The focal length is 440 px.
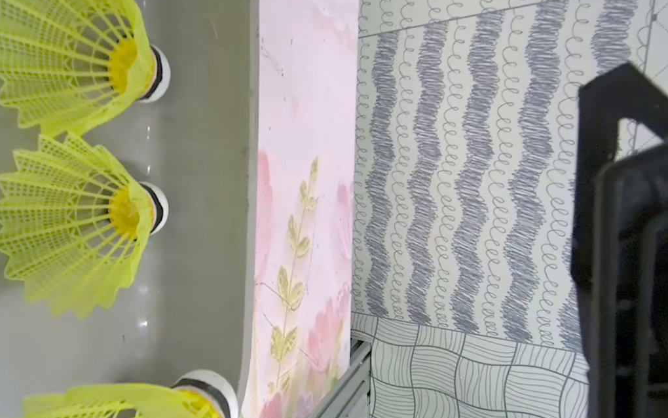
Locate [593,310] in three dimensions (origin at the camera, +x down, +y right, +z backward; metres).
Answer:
(0.024, 0.061, -0.124)

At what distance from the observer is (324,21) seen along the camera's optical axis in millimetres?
447

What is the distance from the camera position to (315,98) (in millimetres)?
436

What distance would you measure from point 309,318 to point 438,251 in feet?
0.747

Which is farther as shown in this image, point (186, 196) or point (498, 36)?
point (498, 36)

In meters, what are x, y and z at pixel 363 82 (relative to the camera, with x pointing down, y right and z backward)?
(-0.152, 0.031, -0.626)

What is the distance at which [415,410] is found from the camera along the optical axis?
640mm

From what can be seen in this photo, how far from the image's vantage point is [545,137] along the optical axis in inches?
21.97

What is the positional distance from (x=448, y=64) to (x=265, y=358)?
39.8cm

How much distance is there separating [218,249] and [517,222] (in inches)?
17.41

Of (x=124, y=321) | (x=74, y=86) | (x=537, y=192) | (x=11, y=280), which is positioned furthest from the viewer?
(x=537, y=192)

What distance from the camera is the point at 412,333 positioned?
632 mm

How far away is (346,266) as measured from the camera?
54.1 centimetres

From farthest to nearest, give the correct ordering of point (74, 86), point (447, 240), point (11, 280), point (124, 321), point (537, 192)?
point (447, 240), point (537, 192), point (124, 321), point (74, 86), point (11, 280)

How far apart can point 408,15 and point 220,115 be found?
0.443 metres

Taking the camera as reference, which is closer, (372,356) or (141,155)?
(141,155)

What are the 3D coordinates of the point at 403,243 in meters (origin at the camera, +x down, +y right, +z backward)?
(0.046, 0.085, -0.625)

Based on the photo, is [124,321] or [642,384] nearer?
[642,384]

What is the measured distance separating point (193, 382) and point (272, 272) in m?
0.241

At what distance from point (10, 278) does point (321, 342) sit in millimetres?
366

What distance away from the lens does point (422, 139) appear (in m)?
0.605

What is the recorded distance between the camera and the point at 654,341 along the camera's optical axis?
12.5cm

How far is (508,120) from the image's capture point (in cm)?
57.0
